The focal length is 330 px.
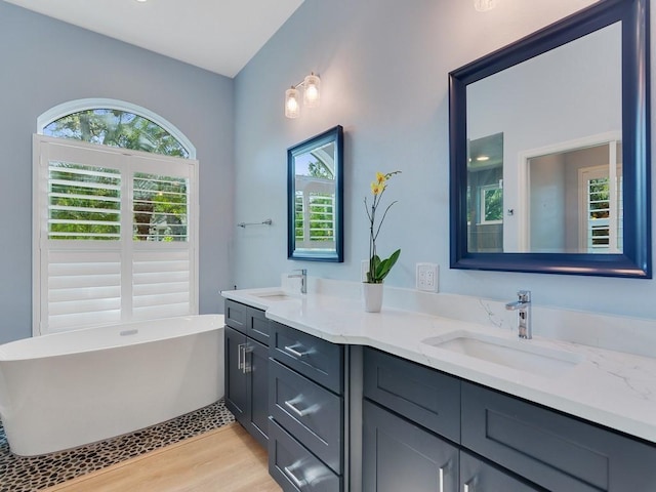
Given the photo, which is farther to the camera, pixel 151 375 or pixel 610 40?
pixel 151 375

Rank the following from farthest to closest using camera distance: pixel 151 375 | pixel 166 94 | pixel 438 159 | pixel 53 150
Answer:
pixel 166 94
pixel 53 150
pixel 151 375
pixel 438 159

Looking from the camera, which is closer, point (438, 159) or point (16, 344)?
point (438, 159)

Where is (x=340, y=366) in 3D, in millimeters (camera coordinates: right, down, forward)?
(46, 434, 1177)

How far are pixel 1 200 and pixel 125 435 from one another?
187cm

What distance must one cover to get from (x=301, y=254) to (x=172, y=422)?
144 centimetres

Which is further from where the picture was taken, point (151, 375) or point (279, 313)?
point (151, 375)

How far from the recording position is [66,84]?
8.43 feet

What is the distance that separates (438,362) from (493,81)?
1.10m

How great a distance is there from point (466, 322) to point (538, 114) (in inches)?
32.0

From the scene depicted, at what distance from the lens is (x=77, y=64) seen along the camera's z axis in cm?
261

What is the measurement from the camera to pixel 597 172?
40.4 inches

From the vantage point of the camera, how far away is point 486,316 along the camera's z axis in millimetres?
1272

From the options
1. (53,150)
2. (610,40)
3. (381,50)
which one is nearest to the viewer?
(610,40)

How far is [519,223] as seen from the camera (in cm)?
121

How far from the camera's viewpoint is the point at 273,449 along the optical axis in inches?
62.4

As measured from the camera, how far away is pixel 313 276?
2242 millimetres

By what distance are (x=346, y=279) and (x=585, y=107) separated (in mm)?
1342

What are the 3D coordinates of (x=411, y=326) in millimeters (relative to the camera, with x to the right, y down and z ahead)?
(323, 311, 1265)

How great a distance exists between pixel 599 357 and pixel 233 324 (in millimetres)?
1885

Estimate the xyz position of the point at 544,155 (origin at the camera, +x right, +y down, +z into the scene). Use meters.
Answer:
(0.76, -0.32, 1.14)

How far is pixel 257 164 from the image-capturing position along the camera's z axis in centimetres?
296

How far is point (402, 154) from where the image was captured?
1.63 meters
